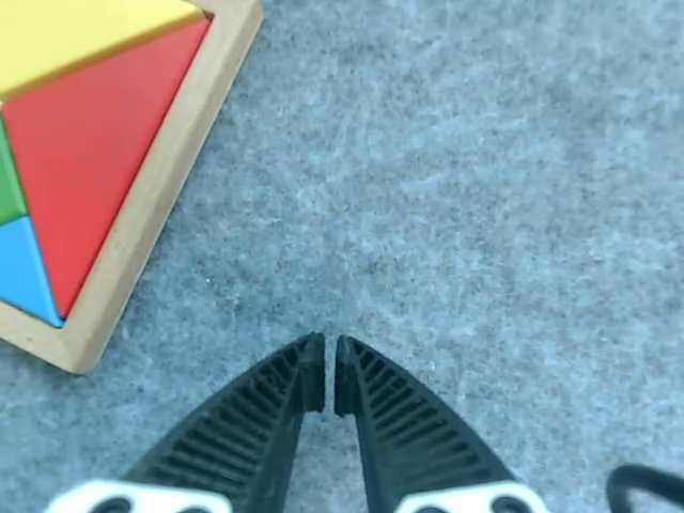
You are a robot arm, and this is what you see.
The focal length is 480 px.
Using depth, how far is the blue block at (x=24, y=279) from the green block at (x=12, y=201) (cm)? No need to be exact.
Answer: 2 cm
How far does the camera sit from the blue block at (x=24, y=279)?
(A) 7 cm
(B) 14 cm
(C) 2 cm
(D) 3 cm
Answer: B
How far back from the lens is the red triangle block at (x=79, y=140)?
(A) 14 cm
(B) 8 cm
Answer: A
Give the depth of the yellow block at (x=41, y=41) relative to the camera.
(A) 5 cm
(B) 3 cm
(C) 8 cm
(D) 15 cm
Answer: D
